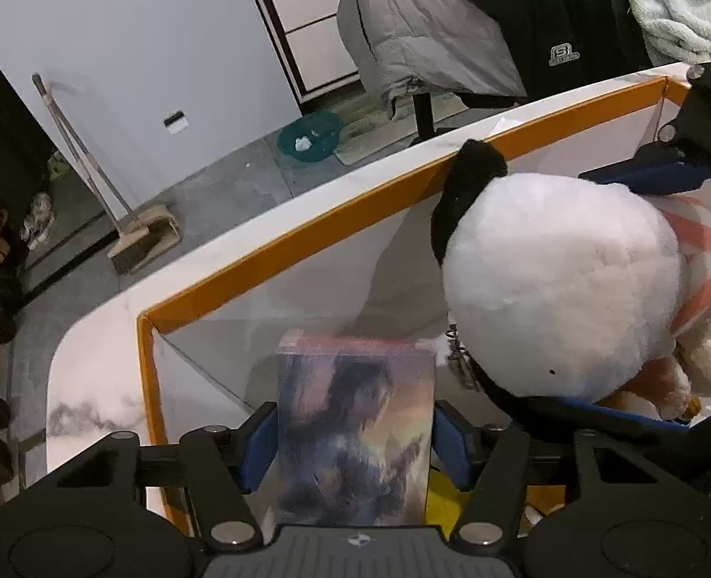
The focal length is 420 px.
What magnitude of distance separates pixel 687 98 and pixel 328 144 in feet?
5.199

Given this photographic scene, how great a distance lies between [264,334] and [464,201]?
4.16 inches

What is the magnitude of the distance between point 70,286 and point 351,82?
5.151ft

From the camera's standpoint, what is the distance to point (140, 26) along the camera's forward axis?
1119 mm

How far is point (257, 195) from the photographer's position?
1.561 meters

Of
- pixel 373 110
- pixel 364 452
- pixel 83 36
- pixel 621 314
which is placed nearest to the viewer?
pixel 621 314

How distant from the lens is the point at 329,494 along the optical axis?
0.396 ft

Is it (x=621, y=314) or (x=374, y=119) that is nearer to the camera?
(x=621, y=314)

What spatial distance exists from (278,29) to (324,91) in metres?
0.360

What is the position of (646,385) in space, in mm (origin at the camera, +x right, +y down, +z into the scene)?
(118, 38, 138)

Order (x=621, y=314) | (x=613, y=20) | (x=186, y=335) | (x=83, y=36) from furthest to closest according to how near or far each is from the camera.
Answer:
(x=83, y=36) > (x=613, y=20) > (x=186, y=335) > (x=621, y=314)

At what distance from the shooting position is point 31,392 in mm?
1318

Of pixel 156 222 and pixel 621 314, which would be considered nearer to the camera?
pixel 621 314

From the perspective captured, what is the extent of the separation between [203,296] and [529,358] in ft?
0.397

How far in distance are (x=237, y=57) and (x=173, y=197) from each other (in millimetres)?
656

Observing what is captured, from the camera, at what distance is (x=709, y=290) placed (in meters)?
0.098

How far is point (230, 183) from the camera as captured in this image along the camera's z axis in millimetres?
1645

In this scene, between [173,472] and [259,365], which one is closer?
[173,472]

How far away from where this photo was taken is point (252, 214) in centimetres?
151.4

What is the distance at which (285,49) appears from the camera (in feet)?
4.852

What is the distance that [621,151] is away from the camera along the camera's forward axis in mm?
197

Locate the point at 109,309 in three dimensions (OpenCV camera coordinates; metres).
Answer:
(-0.222, 0.016, 0.335)

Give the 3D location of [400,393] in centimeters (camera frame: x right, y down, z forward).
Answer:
(1.5, 3.4, 13.6)
